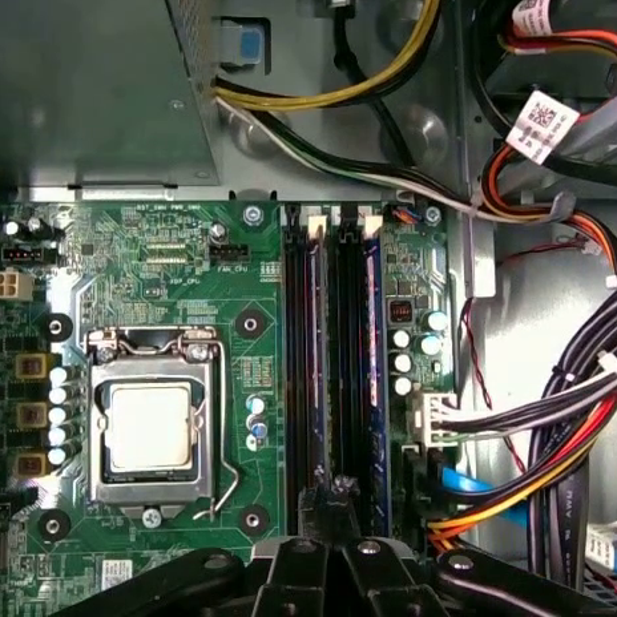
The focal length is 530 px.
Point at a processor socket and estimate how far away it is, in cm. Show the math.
Location: (152, 424)
Endpoints: (156, 327), (156, 504)
Size in the image = 504 - 327 = 177 px
Real size ≈ 6.6 cm
Distance = focal length * real size / size in the image = 530 * 6.6 / 177 = 19.8 cm
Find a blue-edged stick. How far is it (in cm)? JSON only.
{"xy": [372, 365], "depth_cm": 19.1}
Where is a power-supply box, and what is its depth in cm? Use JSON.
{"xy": [29, 71], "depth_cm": 12.6}
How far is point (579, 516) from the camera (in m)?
0.154
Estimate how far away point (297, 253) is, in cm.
20.7
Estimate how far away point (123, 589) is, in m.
0.092
